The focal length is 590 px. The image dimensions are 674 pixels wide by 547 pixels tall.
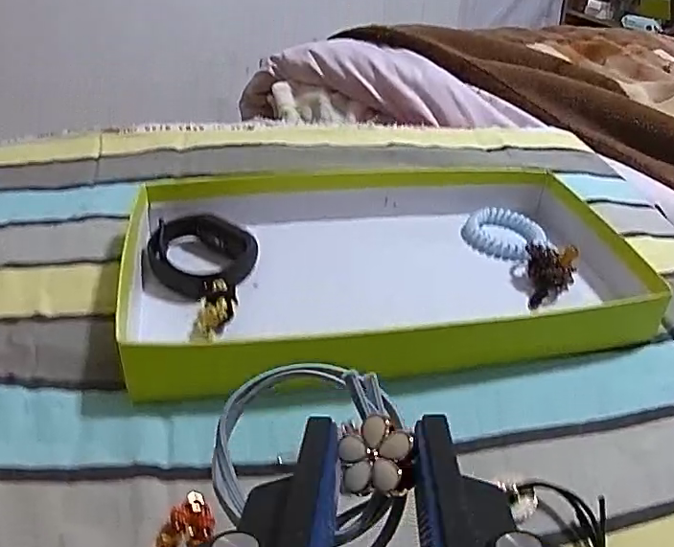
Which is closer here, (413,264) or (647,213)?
(413,264)

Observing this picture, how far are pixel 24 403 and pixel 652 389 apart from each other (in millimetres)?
303

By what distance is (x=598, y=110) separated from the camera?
0.707 metres

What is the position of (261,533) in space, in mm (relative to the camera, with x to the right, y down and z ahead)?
(-12, 38, 80)

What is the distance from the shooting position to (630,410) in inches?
10.02

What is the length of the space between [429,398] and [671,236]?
10.54 inches

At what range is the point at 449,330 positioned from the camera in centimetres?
25.1

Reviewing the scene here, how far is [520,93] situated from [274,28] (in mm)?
944

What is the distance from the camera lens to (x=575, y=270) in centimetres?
31.9

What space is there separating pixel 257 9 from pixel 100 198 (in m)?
1.182

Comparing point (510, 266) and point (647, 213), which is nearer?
point (510, 266)

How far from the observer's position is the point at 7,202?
1.249 feet

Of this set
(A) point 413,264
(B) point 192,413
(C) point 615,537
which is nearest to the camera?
(C) point 615,537

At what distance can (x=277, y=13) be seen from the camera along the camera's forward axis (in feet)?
4.718

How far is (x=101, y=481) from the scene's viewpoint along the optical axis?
0.207 metres

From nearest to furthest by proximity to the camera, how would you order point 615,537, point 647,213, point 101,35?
point 615,537 → point 647,213 → point 101,35

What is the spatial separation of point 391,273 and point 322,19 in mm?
1400

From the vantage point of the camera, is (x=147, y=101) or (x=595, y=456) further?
(x=147, y=101)

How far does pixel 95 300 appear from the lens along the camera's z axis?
29.9 centimetres

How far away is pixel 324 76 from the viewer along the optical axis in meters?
0.752

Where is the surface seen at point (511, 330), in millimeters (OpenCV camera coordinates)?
(80, 26, 261)

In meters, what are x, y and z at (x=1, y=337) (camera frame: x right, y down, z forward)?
(-0.172, 0.032, 0.266)

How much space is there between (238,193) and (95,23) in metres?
1.054
